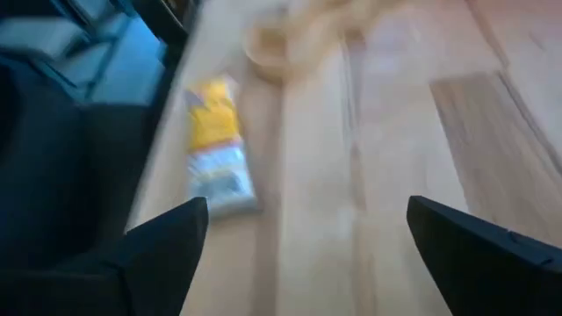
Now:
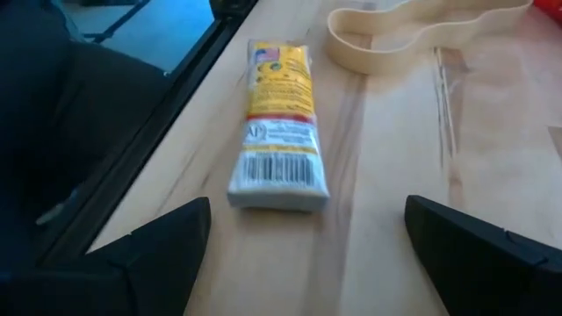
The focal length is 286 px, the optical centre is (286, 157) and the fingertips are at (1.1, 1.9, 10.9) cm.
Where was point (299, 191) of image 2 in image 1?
[233, 201]
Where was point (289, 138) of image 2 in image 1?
[220, 162]
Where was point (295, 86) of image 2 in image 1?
[219, 120]
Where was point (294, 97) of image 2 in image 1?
[220, 129]
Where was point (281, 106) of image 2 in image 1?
[211, 139]
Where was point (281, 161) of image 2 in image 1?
[217, 183]
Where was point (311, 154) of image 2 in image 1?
[237, 169]
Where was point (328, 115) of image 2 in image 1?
[257, 126]
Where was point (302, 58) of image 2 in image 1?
[224, 93]
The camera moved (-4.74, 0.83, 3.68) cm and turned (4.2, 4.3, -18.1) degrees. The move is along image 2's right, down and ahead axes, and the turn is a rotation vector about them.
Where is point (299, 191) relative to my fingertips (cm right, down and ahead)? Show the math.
Match in image 1: (233, 201)
Lens distortion: small
With the camera's turn undone = (233, 201) rotated by (-4.2, -4.3, 18.1) degrees = (195, 201)
Disparity in x = 195 − 299 = -104 px
Pixels from centre = 195 − 286 = -91 px
Depth = (focal length × move right − pixels from centre × move ahead) / disparity = (286 × (-4.74) − (-91) × 3.68) / (-104) = (-1355.64 − (-334.88)) / (-104) = -1020.76 / (-104) = 9.8 cm
Right of the camera = (x − centre x) × depth / focal length = (299 − 286) × 9.8 / 286 = 0.4 cm
Down from the camera = (y − centre y) × depth / focal length = (191 − 157) × 9.8 / 286 = 1.2 cm
Offset = (right, down, depth) − fingertips = (0.4, 1.2, 9.8) − (1.1, 1.9, 10.9) = (-0.7, -0.7, -1.1) cm
Would the fingertips close on that exact spot? maybe
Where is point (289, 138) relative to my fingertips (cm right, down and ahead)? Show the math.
Match in image 1: (220, 162)
Lens distortion: small
With the camera's turn undone = (220, 162) rotated by (-4.2, -4.3, 18.1) degrees = (196, 158)
Disparity in x = 196 − 289 = -93 px
Pixels from centre = 196 − 286 = -90 px
Depth = (focal length × move right − pixels from centre × move ahead) / disparity = (286 × (-4.74) − (-90) × 3.68) / (-93) = (-1355.64 − (-331.2)) / (-93) = -1024.44 / (-93) = 11.0 cm
Right of the camera = (x − centre x) × depth / focal length = (289 − 286) × 11.0 / 286 = 0.1 cm
Down from the camera = (y − centre y) × depth / focal length = (138 − 157) × 11.0 / 286 = -0.7 cm
Offset = (right, down, depth) − fingertips = (0.1, -0.7, 11.0) − (1.1, 1.9, 10.9) = (-1.0, -2.6, 0.1) cm
Would the fingertips close on that exact spot? no
